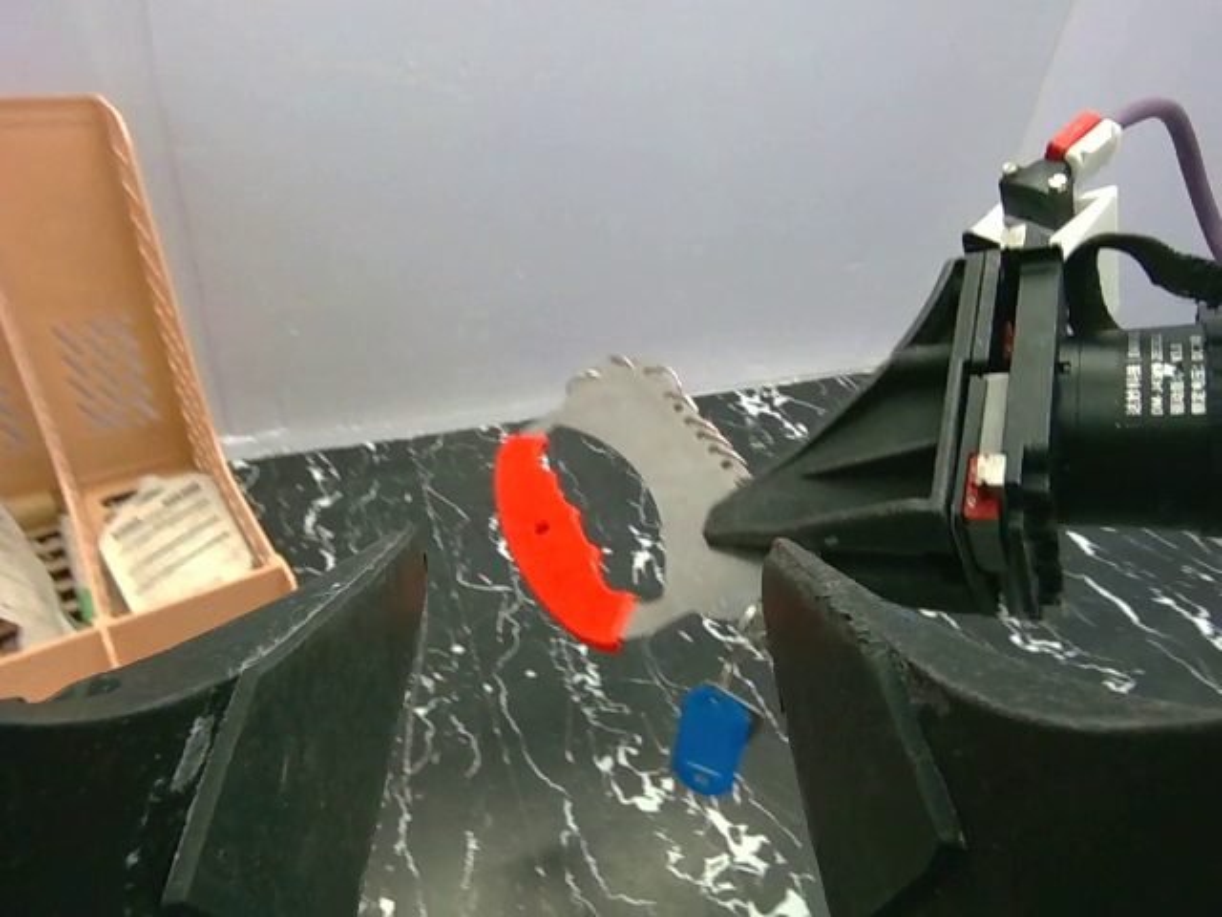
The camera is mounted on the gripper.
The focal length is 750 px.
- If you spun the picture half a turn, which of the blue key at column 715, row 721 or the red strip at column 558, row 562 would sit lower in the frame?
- The red strip
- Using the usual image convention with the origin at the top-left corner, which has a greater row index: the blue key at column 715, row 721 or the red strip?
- The blue key
